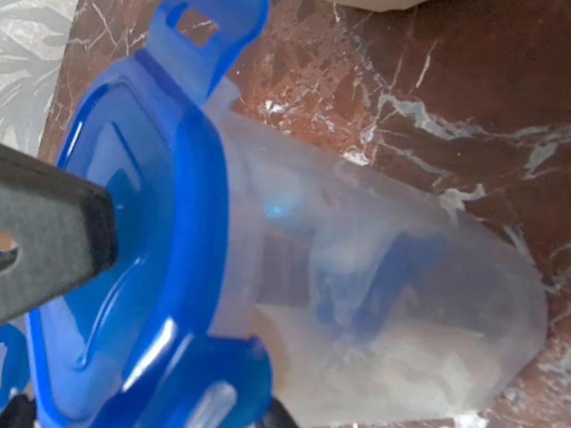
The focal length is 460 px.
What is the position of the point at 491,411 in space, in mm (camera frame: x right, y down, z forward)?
(63, 60, 194)

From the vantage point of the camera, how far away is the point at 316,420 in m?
0.13

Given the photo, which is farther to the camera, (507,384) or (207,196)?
(507,384)

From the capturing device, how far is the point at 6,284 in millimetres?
78

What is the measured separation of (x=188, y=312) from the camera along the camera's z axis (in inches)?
3.06

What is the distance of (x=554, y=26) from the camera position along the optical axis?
0.644ft

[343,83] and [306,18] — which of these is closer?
[343,83]

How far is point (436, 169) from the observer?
21.7 centimetres

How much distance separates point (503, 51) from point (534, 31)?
0.01 metres

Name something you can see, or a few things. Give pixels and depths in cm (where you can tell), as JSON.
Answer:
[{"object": "blue lid", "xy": [137, 234], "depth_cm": 9.0}, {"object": "lid clip", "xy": [207, 413], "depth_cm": 8.3}, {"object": "toiletry kits", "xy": [351, 278]}]

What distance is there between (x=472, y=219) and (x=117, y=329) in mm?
145

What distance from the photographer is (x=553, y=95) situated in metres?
0.19

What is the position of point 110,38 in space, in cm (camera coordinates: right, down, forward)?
(-19.8, -18.8, 49.2)

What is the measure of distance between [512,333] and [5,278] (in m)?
0.15

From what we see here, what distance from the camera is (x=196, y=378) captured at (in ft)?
0.27

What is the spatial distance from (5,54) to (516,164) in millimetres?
686

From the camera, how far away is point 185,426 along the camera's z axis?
3.25 inches

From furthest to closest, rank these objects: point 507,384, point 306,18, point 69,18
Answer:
point 69,18, point 306,18, point 507,384
